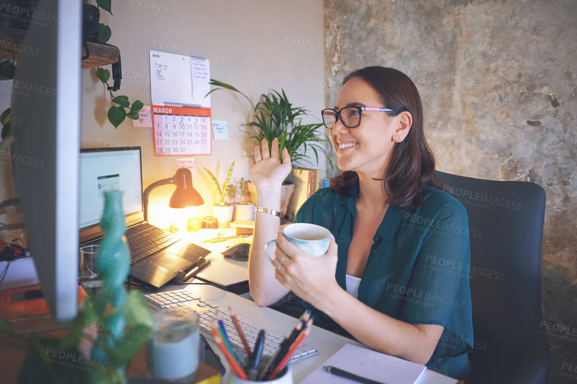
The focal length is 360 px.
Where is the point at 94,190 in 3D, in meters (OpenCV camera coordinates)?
(-0.71, -0.01, 1.33)

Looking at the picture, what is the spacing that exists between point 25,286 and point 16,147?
0.57 m

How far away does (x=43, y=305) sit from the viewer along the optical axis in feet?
2.24

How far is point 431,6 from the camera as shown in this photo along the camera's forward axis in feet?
7.19

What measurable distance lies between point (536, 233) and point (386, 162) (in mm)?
501

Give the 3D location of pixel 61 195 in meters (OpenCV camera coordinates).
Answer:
(-0.24, 0.00, 0.38)

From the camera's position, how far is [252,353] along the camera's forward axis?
0.54 metres

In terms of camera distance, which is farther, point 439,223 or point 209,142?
point 209,142

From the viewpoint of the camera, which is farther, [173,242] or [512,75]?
[512,75]

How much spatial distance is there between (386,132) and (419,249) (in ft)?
1.32

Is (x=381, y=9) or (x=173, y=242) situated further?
(x=381, y=9)

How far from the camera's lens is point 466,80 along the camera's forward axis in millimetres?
2070

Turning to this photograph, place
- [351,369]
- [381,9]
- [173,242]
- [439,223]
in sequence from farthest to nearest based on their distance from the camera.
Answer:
[381,9] > [173,242] > [439,223] > [351,369]

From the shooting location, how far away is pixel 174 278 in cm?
119

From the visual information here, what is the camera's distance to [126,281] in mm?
1197

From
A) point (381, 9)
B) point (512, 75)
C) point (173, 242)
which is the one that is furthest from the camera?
point (381, 9)

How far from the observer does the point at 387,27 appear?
2.42 metres

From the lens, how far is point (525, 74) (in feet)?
6.02

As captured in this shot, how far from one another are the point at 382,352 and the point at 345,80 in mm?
906

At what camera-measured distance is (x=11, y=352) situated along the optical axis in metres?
0.50

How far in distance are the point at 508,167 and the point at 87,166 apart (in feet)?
6.55

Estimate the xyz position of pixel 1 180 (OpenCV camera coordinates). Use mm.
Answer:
(-1075, -44, 1363)

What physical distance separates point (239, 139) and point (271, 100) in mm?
352
